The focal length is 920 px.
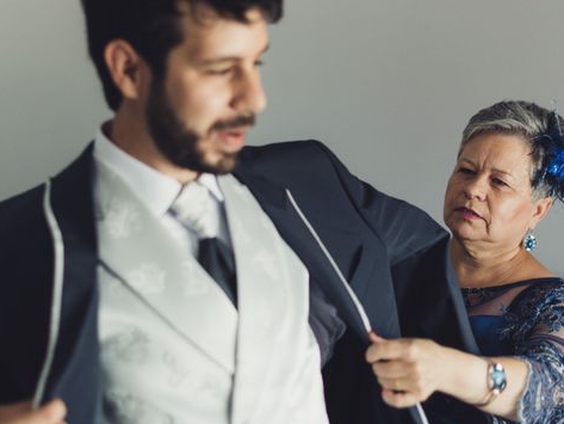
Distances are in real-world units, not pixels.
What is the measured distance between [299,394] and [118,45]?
0.50m

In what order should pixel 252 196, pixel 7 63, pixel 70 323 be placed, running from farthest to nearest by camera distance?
pixel 7 63
pixel 252 196
pixel 70 323

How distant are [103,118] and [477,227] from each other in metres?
0.81

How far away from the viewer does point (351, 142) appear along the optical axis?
2.14 metres

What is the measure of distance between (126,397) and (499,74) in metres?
1.39

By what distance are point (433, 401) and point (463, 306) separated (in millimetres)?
200

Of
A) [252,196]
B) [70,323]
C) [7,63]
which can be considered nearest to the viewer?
[70,323]

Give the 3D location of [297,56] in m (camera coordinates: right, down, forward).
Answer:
(0.04, -0.35, 2.08)

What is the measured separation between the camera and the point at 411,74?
214 centimetres

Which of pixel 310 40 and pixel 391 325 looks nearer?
pixel 391 325

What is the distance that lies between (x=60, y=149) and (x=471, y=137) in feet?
2.81

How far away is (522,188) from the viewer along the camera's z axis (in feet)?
5.79

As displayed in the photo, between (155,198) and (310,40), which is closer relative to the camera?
(155,198)

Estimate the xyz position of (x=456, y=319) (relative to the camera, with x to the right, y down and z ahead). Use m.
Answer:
(0.27, 0.17, 1.43)

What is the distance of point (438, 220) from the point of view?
2224 millimetres

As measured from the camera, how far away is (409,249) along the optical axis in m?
1.42

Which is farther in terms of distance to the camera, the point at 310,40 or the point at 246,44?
the point at 310,40

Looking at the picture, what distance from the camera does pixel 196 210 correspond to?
3.91 feet

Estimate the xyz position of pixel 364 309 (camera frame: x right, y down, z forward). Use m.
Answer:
(0.12, 0.14, 1.31)

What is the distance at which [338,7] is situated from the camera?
2.08 metres

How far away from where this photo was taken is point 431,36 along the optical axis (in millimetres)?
2138

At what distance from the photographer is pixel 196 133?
3.59ft

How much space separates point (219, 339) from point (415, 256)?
0.43 meters
